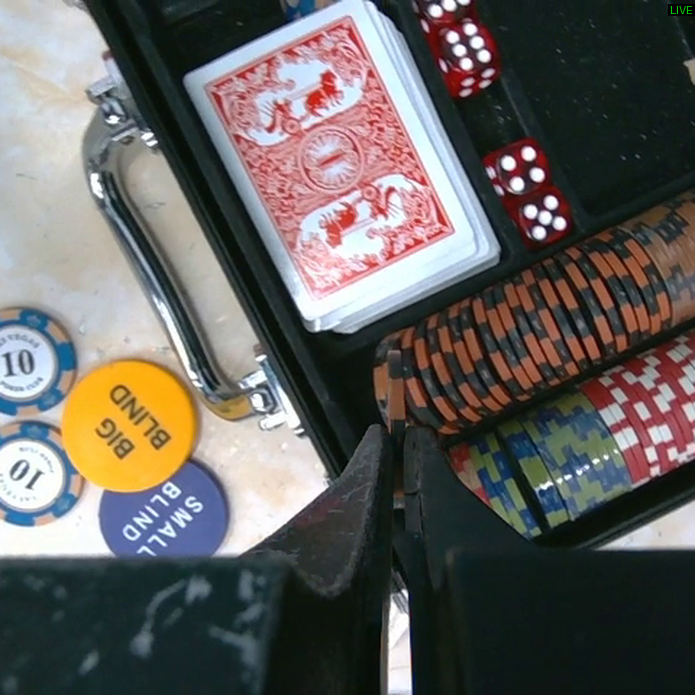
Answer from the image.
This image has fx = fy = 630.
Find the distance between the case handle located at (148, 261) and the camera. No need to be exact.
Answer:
Approximately 22 centimetres.
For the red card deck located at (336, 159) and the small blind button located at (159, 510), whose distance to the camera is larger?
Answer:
The small blind button.
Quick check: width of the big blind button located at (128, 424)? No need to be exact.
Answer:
Approximately 5 centimetres.
